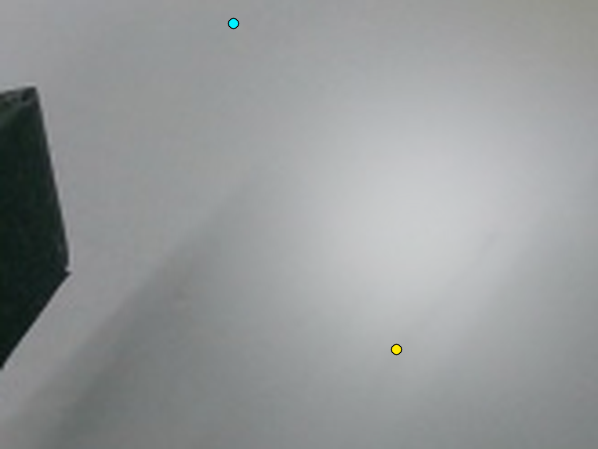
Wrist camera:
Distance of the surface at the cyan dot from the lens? I'd estimate 14.0 centimetres.
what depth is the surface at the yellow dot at The depth is 11.8 centimetres.
